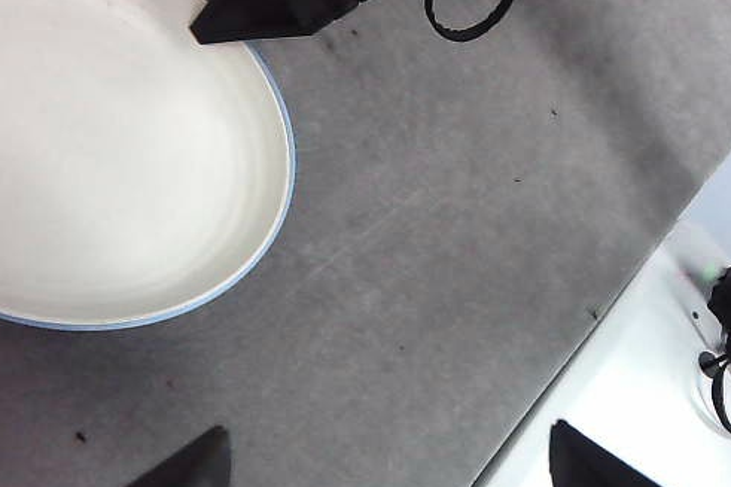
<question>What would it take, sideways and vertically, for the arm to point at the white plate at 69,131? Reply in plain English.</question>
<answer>I'd say 15.0 cm left and 2.6 cm up.</answer>
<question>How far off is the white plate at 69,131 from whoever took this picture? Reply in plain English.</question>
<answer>Depth: 31.3 cm.</answer>
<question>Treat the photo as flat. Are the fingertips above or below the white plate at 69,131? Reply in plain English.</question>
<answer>In the photo, the fingertips are below the white plate at 69,131.</answer>
